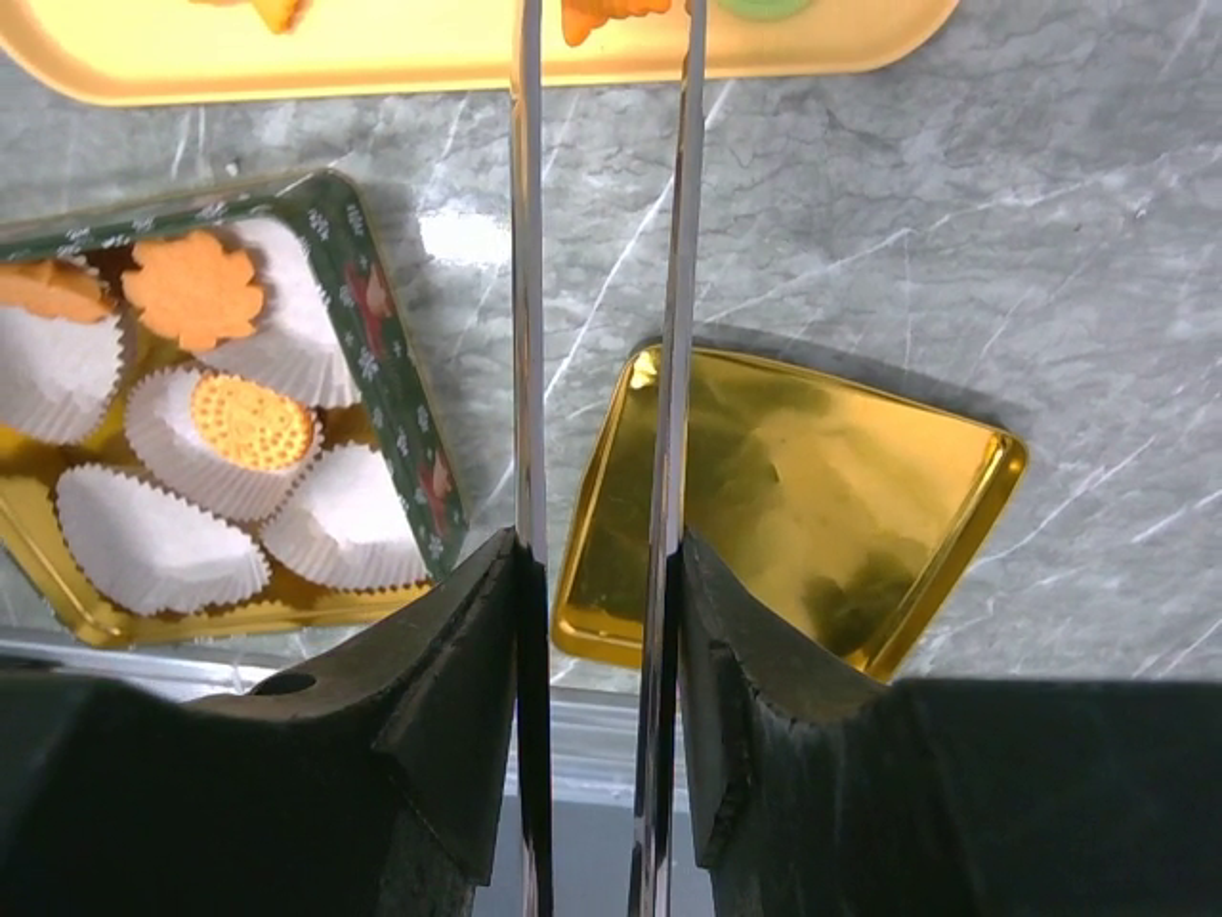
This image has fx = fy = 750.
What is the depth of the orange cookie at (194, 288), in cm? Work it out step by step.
Actual size ≈ 4.3 cm
Edges: (136, 309), (253, 268)
Apparent size = √((253 − 136)² + (309 − 268)²) = 124 px
Distance from the camera = focal length × actual size ÷ apparent size = 750 × 4.3 ÷ 124 = 26.0 cm
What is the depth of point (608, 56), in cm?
24.3
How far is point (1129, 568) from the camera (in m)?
0.36
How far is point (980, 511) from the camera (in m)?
0.33
